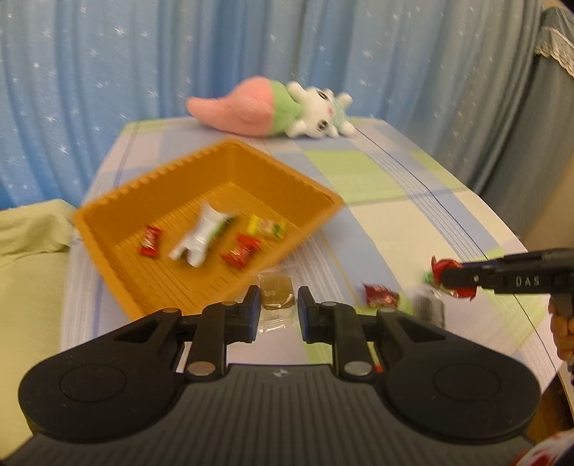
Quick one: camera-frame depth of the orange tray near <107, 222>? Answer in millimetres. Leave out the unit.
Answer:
286
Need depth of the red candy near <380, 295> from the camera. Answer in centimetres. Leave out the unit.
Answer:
29.1
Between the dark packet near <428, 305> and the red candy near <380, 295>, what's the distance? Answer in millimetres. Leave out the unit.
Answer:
65
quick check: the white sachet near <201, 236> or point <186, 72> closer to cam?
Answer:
white sachet near <201, 236>
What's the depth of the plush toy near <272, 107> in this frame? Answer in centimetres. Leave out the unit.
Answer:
50.1
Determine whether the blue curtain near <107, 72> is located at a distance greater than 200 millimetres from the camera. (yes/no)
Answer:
yes
